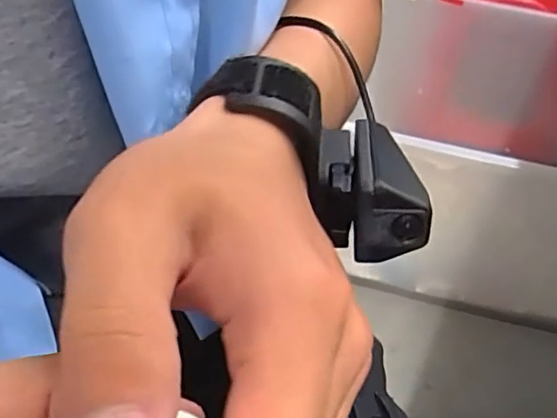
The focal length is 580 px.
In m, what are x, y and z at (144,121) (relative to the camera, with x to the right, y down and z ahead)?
(-0.043, -0.028, 0.209)

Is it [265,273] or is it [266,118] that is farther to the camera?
[266,118]

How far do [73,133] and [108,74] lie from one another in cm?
4.3

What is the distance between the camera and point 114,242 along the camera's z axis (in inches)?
5.06

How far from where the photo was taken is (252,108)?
0.655ft

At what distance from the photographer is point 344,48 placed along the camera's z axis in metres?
0.278

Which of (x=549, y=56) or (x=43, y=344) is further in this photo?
(x=549, y=56)

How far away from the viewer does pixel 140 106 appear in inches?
8.15

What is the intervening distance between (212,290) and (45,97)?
0.124 meters

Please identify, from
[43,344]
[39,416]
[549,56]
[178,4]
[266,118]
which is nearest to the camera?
[39,416]

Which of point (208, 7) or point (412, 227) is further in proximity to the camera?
point (208, 7)

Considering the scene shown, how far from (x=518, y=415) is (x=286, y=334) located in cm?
111.4

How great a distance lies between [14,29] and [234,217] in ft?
0.385

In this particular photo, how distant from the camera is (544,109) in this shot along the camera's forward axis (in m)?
1.174

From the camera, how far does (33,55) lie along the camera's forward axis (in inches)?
8.46

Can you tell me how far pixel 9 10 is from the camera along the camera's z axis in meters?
0.207

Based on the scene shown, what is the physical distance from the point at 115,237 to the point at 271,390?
4.6cm

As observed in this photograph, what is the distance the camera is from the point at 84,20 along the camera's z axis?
0.636ft

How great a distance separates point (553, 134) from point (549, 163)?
0.191ft

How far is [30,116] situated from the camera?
22.8 centimetres

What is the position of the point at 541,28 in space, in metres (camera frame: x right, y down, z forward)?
(0.548, -0.374, 1.189)

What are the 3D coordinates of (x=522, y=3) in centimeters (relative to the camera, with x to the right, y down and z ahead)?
(47.2, -39.3, 111.4)

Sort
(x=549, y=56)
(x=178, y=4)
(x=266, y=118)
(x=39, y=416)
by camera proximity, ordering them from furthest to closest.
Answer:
(x=549, y=56), (x=178, y=4), (x=266, y=118), (x=39, y=416)
